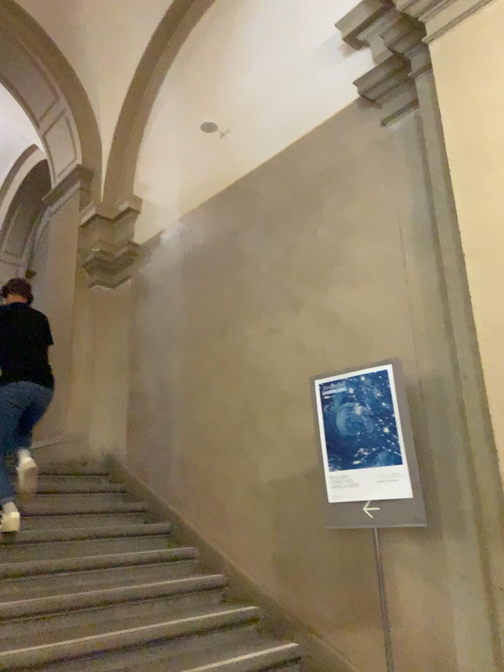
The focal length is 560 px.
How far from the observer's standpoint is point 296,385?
136 inches

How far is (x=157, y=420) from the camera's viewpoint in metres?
4.52

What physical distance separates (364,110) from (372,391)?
181 centimetres

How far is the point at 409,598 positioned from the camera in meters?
2.62

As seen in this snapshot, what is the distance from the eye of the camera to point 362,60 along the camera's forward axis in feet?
11.5

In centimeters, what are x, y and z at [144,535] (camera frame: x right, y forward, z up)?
(-74, 381, -137)

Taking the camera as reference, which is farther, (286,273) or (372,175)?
(286,273)

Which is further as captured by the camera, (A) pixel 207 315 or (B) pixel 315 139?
(A) pixel 207 315

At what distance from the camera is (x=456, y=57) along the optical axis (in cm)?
255

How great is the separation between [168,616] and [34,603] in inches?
27.9

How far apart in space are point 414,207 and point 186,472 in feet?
8.10

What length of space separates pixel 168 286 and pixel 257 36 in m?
2.14

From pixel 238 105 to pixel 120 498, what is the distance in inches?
128

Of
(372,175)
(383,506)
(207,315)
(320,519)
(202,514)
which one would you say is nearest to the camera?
(383,506)

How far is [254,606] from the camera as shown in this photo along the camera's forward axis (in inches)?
131

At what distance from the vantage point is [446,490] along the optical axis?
103 inches

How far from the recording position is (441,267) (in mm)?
2660

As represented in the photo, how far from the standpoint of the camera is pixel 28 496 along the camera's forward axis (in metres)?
3.88

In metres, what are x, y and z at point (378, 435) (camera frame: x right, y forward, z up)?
(0.57, 2.56, -0.46)

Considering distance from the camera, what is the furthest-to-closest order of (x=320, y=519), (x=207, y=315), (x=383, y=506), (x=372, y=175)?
(x=207, y=315) → (x=372, y=175) → (x=320, y=519) → (x=383, y=506)

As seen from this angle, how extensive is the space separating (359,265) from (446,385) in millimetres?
906

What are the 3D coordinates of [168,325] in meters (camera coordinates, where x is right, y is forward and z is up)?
(-0.71, 4.66, 0.07)

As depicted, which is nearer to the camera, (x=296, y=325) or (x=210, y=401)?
(x=296, y=325)
